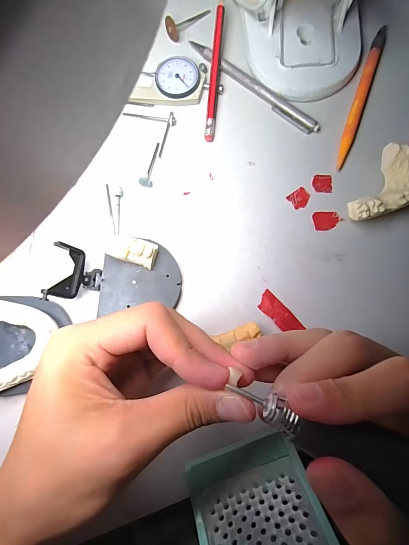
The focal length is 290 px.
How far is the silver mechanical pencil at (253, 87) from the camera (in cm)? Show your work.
Edges: (188, 42), (318, 131)
Actual span across the line of sight ≈ 13.4 cm
Span in the image = √((318 - 188)² + (131 - 42)²) = 158 px
Depth = focal length × actual span / span in the image = 290 × 13.4 / 158 = 24.6 cm
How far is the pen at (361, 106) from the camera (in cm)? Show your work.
Edges: (384, 25), (337, 170)
Actual span across the line of sight ≈ 12.8 cm
Span in the image = √((384 - 337)² + (170 - 25)²) = 152 px
Depth = focal length × actual span / span in the image = 290 × 12.8 / 152 = 24.4 cm
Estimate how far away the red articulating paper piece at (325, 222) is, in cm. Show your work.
Edges: (312, 220), (342, 220)
Actual span across the line of sight ≈ 2.4 cm
Span in the image = 342 - 312 = 30 px
Depth = focal length × actual span / span in the image = 290 × 2.4 / 30 = 23.2 cm
